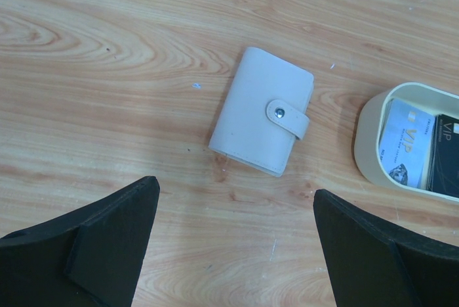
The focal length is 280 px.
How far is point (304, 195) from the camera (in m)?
0.285
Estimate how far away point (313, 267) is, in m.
0.282
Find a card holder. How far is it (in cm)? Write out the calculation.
Location: (263, 120)
Edges: (246, 163), (287, 61)
Size in the image = √((287 - 246)² + (163 - 61)²) = 110 px
True size ≈ 10.6 cm
Depth = focal length × true size / size in the image = 280 × 10.6 / 110 = 27.0 cm
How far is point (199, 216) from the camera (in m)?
0.265
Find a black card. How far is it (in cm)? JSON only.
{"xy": [456, 132], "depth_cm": 31.1}
